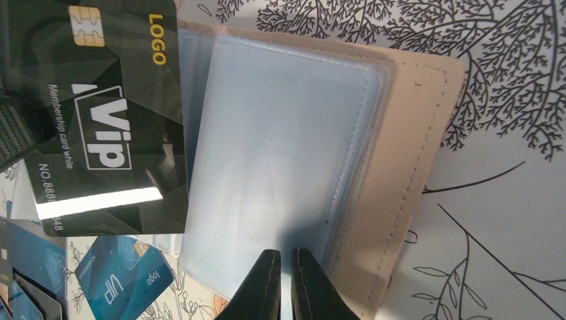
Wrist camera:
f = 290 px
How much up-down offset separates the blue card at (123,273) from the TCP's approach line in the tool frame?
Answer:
Shift 54 mm down to line up.
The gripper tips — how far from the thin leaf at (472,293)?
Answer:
About 53 mm from the thin leaf at (472,293).
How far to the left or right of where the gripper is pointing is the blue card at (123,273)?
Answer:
It's 95 mm left.
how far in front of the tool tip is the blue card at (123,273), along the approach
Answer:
Roughly 45 mm.
